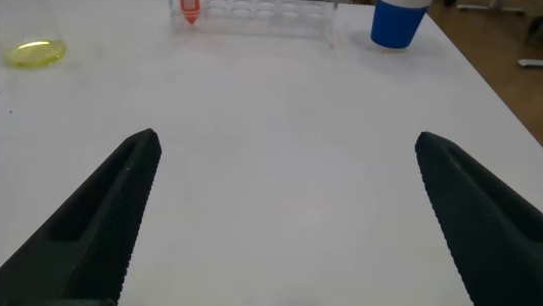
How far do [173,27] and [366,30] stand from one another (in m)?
0.308

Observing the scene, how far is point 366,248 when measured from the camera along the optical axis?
25.9 centimetres

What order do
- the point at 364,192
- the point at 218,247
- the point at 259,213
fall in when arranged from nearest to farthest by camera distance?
the point at 218,247 → the point at 259,213 → the point at 364,192

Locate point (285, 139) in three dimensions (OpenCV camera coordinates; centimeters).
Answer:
(1.4, -1.4, 34.1)

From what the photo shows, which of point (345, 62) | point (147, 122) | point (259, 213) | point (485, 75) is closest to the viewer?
point (259, 213)

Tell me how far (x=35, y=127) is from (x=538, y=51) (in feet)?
9.246

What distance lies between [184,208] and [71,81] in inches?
9.59

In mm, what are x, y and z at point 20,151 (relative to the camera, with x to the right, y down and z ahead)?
(-235, -1, 303)

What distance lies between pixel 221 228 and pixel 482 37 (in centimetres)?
269.0

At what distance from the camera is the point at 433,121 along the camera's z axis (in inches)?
15.02

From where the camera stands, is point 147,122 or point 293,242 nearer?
point 293,242

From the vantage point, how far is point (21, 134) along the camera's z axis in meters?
0.320

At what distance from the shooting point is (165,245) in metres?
0.247

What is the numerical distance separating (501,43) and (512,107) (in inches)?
32.66

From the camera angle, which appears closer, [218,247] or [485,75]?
[218,247]

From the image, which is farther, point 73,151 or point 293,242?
point 73,151

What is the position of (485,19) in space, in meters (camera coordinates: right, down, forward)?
(1.634, -1.016, 2.565)

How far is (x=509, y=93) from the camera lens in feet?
5.953

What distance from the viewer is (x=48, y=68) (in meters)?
0.406

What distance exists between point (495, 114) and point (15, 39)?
571mm

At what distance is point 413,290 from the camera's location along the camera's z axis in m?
0.238

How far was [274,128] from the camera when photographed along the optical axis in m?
0.353

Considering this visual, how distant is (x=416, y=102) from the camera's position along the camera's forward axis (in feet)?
1.327
